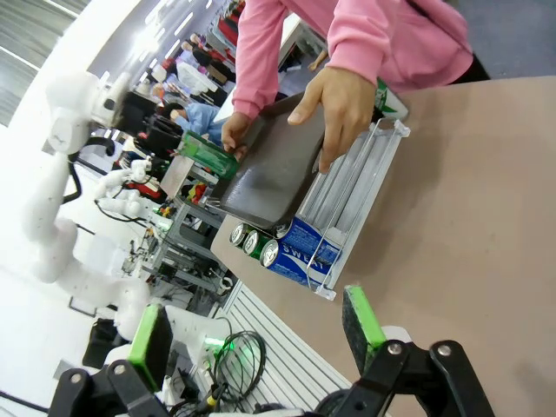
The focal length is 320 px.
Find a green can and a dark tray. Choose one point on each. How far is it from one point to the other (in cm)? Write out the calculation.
Green can: pixel (197, 148), depth ~ 61.5 cm
Dark tray: pixel (267, 190), depth ~ 56.4 cm
Gap across the image ~ 17.0 cm
Depth gap = 61.5 - 56.4 = 5.1 cm
Total distance = sqrt(gap across the image**2 + depth gap**2) = sqrt(17.0**2 + 5.1**2) = 17.7 cm
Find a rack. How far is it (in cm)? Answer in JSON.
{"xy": [336, 206], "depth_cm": 68.2}
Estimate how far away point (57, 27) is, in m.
2.937
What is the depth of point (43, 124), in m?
3.150
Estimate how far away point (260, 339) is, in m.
0.916
